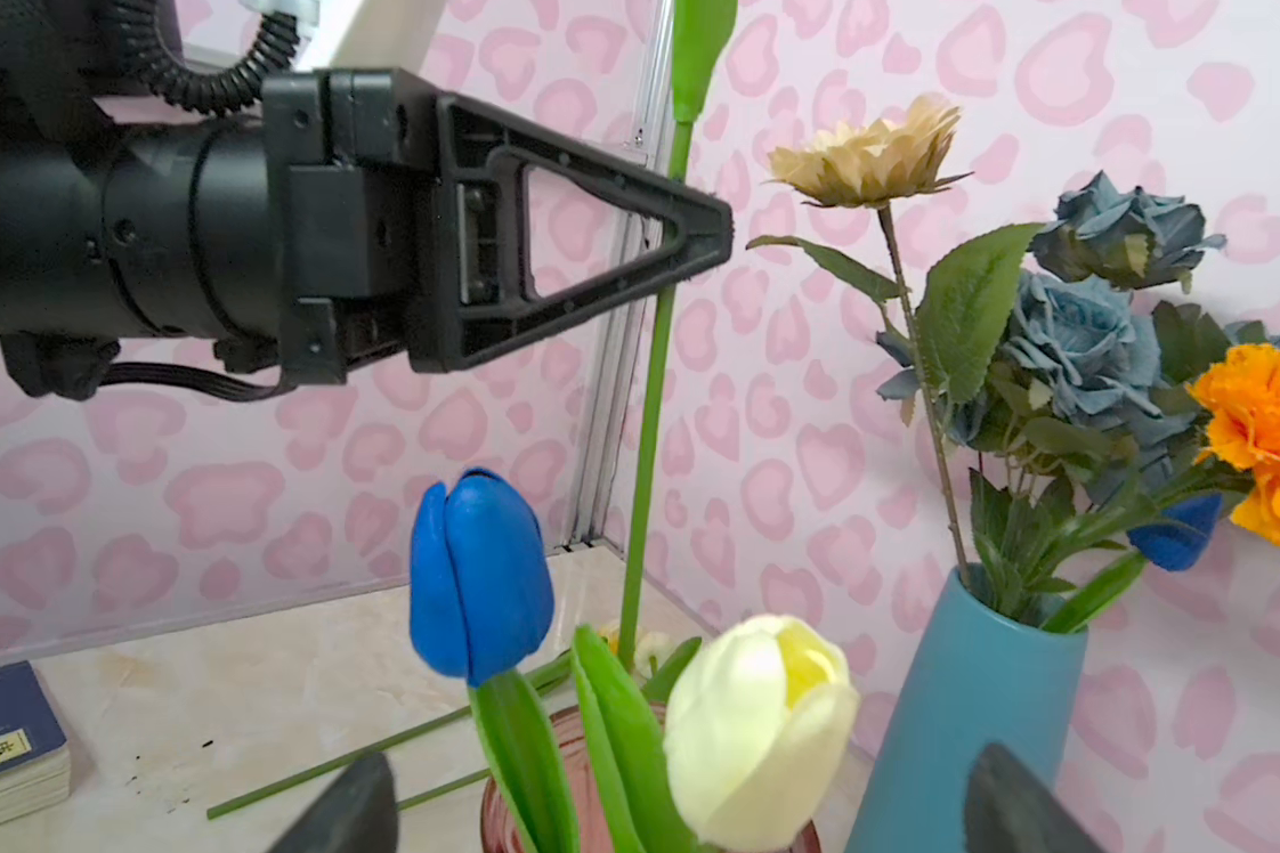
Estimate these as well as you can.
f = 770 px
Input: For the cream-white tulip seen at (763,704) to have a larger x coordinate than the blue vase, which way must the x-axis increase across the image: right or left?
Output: left
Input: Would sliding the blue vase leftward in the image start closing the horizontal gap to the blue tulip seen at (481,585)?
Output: yes
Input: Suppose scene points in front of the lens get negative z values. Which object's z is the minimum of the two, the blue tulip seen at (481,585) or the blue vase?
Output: the blue vase
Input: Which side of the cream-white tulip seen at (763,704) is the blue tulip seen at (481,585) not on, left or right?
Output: right
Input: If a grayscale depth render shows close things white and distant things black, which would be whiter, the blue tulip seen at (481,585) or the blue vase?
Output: the blue tulip
